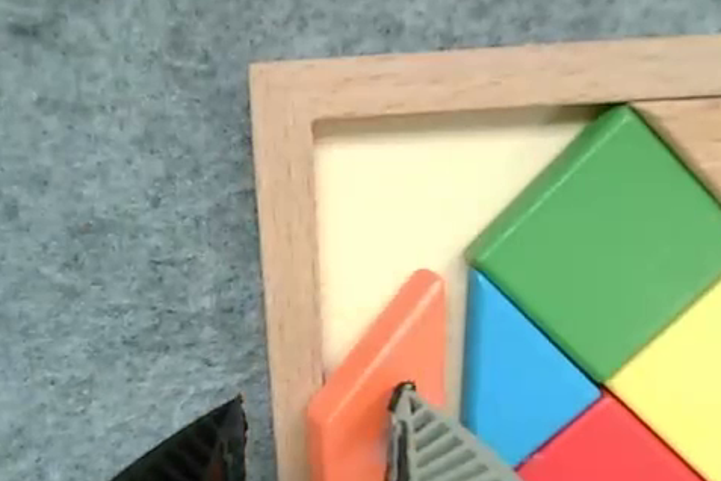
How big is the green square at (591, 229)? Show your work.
True size: about 3.6 cm
Edge pixels: (541, 174), (674, 321)
Apparent size = sqrt((674 - 541)^2 + (321 - 174)^2) = 198 px
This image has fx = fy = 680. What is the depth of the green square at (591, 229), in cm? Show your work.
Depth = focal length * true size / apparent size = 680 * 3.6 / 198 = 12.4 cm
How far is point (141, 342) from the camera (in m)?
0.136
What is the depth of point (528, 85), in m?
0.112
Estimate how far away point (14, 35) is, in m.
0.119
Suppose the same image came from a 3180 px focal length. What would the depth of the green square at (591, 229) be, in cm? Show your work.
Depth = focal length * true size / apparent size = 3180 * 3.6 / 198 = 57.8 cm
